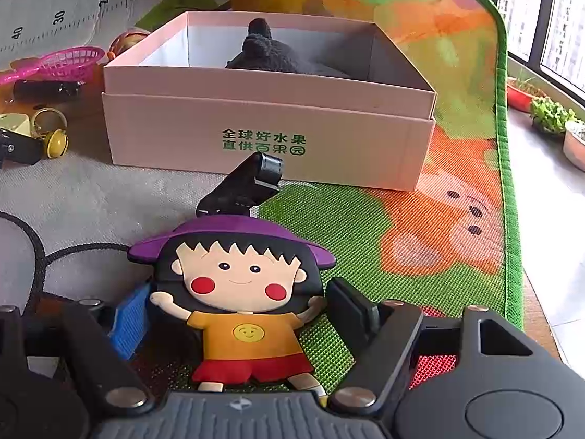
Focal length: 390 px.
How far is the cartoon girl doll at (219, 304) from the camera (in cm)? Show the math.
True size ≈ 5.6 cm
Endpoints: (149, 299), (320, 312)
Size in pixels = √((320 − 149)² + (312 − 299)²) = 171 px
Depth = focal length × true size / size in pixels = 390 × 5.6 / 171 = 12.8 cm
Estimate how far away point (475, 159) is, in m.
0.270
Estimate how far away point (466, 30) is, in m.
0.364
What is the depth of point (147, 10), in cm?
54.3
